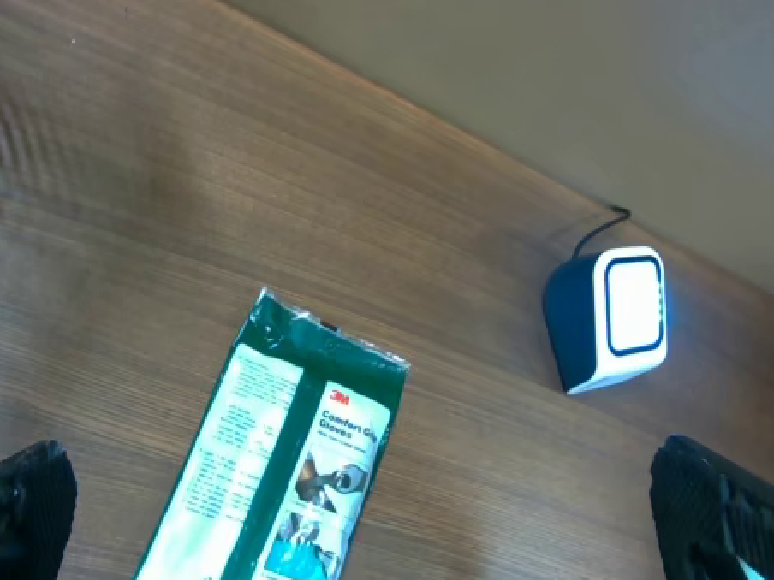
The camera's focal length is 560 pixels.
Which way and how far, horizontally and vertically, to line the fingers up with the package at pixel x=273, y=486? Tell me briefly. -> The offset is 6.3 centimeters left and 22.8 centimeters down.
